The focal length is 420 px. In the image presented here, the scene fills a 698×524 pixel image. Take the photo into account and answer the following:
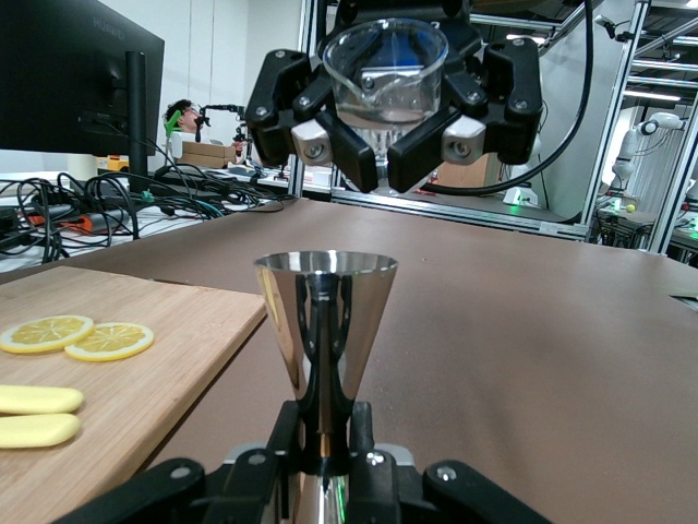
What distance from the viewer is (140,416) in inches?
9.51

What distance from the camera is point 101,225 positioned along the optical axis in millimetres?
687

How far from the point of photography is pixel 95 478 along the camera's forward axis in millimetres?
195

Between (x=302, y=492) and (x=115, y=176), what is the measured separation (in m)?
0.859

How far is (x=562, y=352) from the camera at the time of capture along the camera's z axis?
0.462 m

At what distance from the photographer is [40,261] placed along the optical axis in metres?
0.521

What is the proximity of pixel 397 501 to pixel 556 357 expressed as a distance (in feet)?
1.351

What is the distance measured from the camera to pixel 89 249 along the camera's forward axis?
61.1 centimetres

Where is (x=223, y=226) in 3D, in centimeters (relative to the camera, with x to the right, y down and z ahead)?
(-26.6, -8.3, 86.7)

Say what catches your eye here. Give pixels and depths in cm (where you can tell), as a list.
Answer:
- jigger (325,323): 12.0 cm
- beaker (385,80)

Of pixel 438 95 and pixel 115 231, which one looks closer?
pixel 438 95

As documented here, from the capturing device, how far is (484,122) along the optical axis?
0.716 ft

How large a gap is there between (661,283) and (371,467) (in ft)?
3.334

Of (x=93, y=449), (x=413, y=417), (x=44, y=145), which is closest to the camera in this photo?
(x=93, y=449)

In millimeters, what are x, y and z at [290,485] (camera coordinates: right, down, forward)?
(-19, 69, 132)

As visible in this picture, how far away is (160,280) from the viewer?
1.686ft

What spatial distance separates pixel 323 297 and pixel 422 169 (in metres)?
0.131

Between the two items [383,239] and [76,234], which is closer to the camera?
[76,234]
